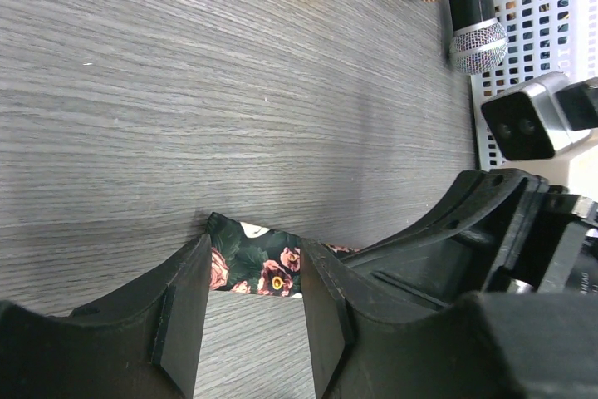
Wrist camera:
Is the fabric at column 256, row 251 aligned with the gripper's pointing axis to within 2 in? Return a boolean. true
Compared to the fabric at column 256, row 251, does the white basket at column 559, row 33 lie to the left or the right in this wrist-camera image? right
Does sliding the fabric at column 256, row 251 across to the white basket at column 559, row 33 bring it closer to the camera or take it farther from the camera? farther
